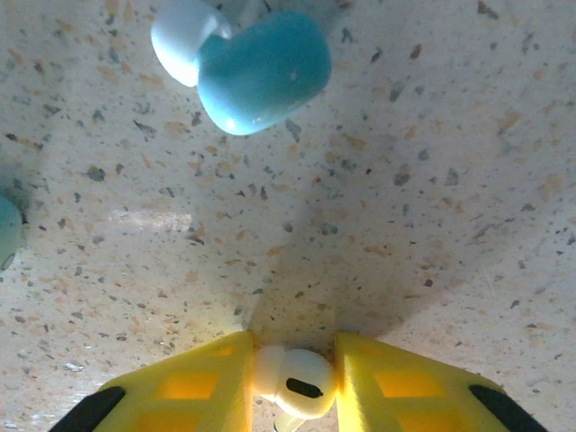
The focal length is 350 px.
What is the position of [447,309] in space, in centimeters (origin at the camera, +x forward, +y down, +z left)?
(8.4, 2.2, -3.8)

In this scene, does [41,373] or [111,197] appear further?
[41,373]

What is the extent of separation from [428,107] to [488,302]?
4.9 centimetres

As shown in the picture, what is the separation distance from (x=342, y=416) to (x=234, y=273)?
0.042 metres

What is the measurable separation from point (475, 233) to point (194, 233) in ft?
0.199

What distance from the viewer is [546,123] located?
64 millimetres

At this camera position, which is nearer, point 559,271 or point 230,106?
point 230,106

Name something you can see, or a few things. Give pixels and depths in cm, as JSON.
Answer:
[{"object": "pale blue earbud", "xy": [261, 67], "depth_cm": 5.1}, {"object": "table", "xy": [423, 180], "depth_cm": 7.0}, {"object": "white earbud", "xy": [304, 385], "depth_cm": 8.5}]

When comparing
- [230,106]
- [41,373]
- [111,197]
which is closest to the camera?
[230,106]

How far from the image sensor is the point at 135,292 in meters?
0.087

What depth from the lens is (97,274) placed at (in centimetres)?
8.5

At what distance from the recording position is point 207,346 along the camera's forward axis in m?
0.080

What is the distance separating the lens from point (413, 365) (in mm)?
70

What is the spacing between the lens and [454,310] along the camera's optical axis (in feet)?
0.276

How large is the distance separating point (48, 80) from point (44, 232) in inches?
1.36

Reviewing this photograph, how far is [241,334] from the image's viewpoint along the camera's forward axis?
3.40 inches

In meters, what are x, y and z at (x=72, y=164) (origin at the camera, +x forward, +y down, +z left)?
(0.072, -0.011, 0.045)

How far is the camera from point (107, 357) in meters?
0.098
